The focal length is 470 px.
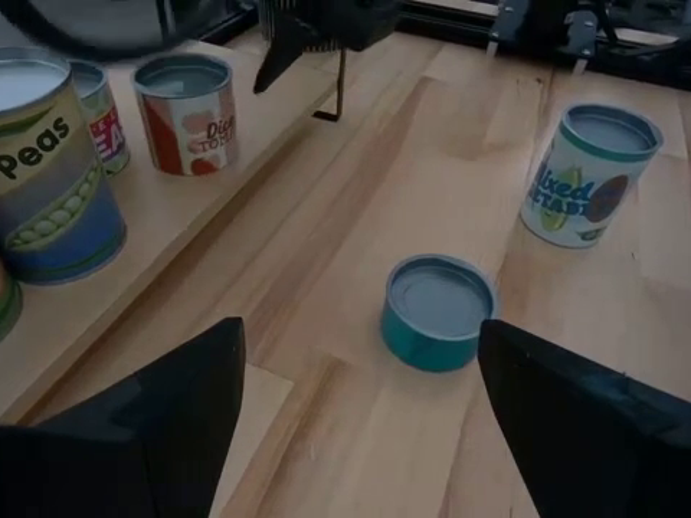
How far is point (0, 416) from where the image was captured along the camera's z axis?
0.20m

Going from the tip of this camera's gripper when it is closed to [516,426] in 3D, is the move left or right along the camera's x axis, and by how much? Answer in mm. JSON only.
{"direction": "right", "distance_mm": 27}

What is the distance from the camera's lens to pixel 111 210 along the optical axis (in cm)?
26.0

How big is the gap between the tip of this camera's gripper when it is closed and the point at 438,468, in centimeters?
16.4

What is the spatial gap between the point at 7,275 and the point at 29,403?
0.07 m

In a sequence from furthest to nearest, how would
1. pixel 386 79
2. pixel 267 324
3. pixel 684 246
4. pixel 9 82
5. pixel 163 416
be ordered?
pixel 386 79 → pixel 684 246 → pixel 267 324 → pixel 9 82 → pixel 163 416

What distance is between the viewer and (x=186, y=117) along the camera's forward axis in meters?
0.29

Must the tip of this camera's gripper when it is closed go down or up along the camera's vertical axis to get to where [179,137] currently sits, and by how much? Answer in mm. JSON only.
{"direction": "up", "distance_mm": 100}

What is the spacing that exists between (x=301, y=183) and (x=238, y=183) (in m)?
0.08

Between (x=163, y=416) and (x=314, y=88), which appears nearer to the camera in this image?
(x=163, y=416)

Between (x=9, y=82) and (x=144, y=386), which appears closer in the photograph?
(x=144, y=386)

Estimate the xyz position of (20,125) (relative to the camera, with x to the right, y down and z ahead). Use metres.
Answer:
(-0.142, -0.058, 0.198)

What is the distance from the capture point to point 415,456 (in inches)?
9.63

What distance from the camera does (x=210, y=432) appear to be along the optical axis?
0.08m

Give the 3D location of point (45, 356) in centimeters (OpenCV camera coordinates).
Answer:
(-14.7, 4.8, 22.1)

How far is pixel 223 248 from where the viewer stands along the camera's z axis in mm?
340

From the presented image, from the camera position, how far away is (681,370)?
29.6 cm

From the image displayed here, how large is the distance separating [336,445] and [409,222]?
0.19m

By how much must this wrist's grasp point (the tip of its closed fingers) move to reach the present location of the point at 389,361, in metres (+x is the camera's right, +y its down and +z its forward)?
(0.021, 0.042, 0.175)

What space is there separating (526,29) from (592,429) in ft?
2.10

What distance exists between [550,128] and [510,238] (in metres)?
0.19

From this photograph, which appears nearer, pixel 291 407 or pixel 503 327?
pixel 503 327

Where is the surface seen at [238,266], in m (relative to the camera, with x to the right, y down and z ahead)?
(-0.076, 0.006, 0.329)

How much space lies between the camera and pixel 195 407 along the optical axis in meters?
0.07

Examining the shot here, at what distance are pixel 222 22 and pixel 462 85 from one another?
32.6 cm

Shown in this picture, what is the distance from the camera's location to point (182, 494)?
0.226ft

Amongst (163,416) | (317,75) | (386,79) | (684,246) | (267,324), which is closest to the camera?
(163,416)
